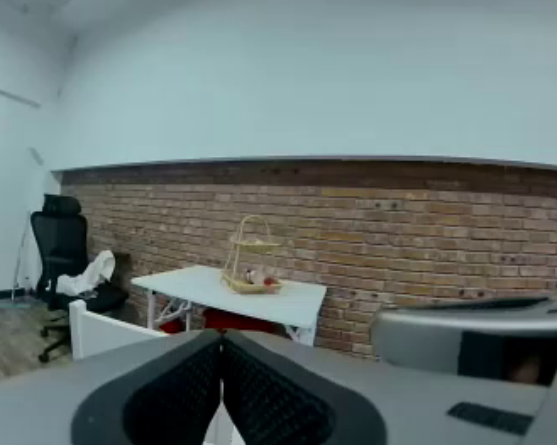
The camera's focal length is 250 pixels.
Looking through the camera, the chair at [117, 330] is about 0.40 m away.
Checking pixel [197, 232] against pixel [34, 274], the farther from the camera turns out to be pixel [34, 274].
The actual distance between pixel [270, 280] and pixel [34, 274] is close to 2.58 m.
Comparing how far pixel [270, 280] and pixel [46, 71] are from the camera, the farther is pixel [46, 71].
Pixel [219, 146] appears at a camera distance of 1.44 m.
